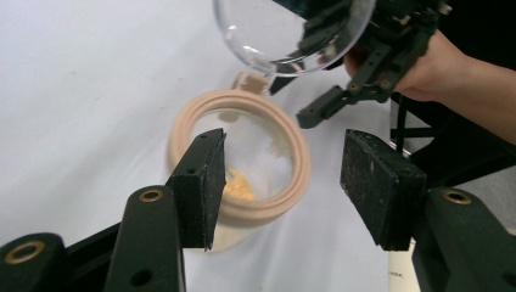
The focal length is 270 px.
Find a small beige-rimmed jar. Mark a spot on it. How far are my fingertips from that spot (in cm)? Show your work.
Where the fingertips would meet: at (281, 150), depth ≈ 11.2 cm
Small beige-rimmed jar: at (253, 167), depth ≈ 25.0 cm
Forward = object depth − fingertip depth = 25.0 − 11.2 = 13.8 cm
Right of the fingertips ≈ -1.4 cm
Down from the fingertips ≈ 1.8 cm
Distance = √(forward² + right² + down²) = √(13.8² + (-1.4)² + 1.8²) = 14.0 cm
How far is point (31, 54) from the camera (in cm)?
22.1
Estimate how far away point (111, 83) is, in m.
0.237
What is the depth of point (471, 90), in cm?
26.7
